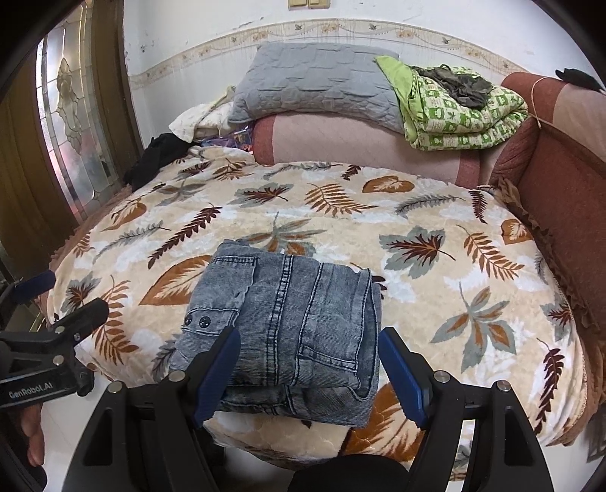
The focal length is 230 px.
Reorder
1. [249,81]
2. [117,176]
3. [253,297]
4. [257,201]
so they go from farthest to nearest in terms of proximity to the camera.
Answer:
[117,176] → [249,81] → [257,201] → [253,297]

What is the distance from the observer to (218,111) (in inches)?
27.37

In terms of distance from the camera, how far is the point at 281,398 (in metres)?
0.200

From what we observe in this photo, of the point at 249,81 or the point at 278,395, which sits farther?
the point at 249,81

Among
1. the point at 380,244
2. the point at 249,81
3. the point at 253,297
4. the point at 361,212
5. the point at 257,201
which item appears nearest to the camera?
the point at 253,297

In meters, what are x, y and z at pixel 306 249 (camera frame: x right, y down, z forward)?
(-0.001, -0.030, 0.408)

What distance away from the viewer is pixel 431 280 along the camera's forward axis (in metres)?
0.343

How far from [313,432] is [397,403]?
0.099 metres

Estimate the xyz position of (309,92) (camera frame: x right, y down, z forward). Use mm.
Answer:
(7, -540, 572)

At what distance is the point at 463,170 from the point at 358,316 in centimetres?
67.3

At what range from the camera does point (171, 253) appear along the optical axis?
1.337 feet

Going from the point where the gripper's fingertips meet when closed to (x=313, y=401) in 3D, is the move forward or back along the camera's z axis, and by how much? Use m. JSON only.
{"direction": "forward", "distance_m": 0.067}

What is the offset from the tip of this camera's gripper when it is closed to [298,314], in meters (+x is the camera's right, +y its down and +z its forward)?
(-0.010, 0.016, 0.126)

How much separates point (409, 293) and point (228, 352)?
0.297 metres

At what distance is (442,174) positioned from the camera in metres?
0.616

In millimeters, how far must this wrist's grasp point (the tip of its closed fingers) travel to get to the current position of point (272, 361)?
99

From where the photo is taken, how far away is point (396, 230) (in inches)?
17.16

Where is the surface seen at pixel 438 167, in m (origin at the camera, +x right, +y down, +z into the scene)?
(0.420, -0.320, 0.606)

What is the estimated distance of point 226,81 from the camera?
78.3 cm

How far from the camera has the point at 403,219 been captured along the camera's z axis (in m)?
0.457

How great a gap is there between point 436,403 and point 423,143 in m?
0.681

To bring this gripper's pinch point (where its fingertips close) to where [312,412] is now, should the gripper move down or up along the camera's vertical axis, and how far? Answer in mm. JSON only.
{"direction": "down", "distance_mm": 103}

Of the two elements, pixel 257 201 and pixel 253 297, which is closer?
pixel 253 297

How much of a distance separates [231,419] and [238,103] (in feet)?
2.855

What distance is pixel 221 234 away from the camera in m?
0.444

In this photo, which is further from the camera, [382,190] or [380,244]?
[382,190]

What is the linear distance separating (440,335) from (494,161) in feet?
2.269
